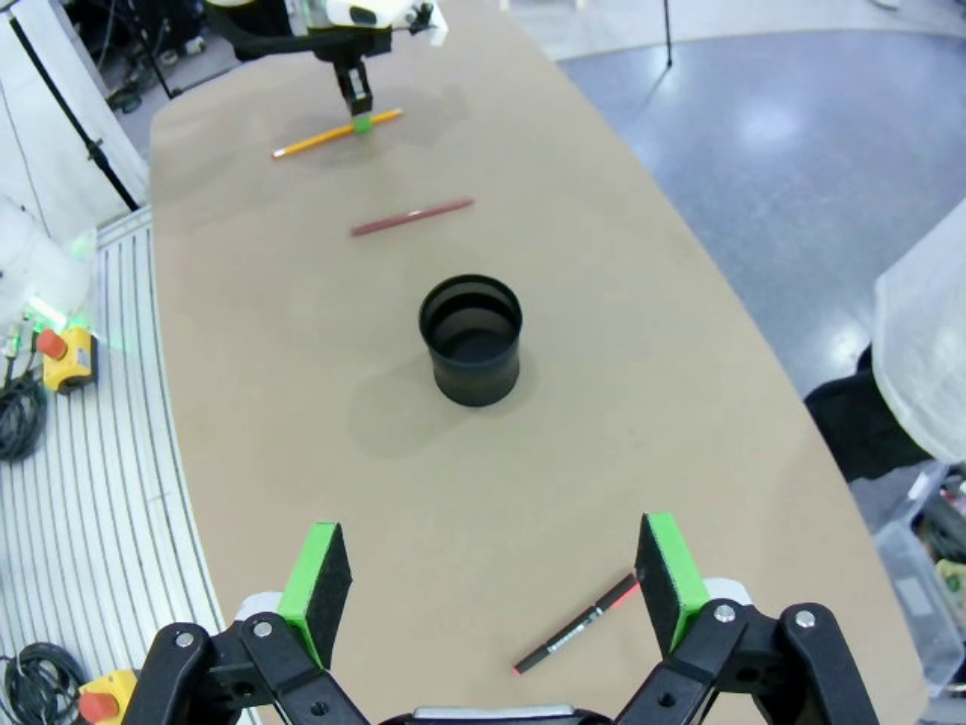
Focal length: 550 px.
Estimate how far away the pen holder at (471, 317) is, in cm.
49.9
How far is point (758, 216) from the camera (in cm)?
175.4
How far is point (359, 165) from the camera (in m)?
0.635
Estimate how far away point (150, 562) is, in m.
0.582
